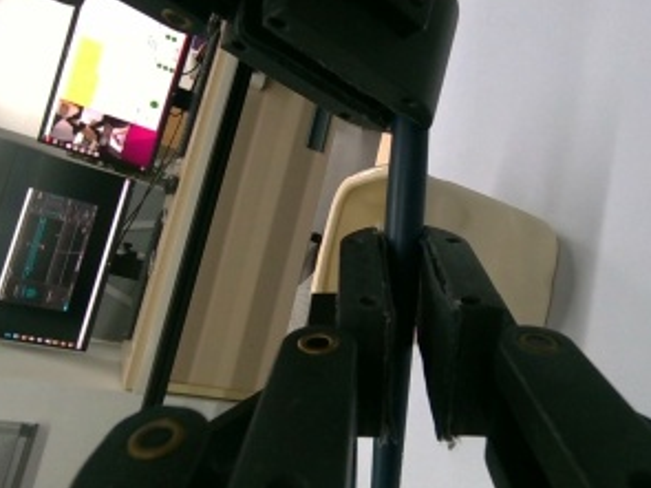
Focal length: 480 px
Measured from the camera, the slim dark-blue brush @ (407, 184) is 4 inches away.
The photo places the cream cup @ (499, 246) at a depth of 9 inches.
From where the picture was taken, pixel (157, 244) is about 61 inches away.
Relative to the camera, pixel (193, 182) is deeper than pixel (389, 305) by 50 inches.
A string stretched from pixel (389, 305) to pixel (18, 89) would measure 124 inches.
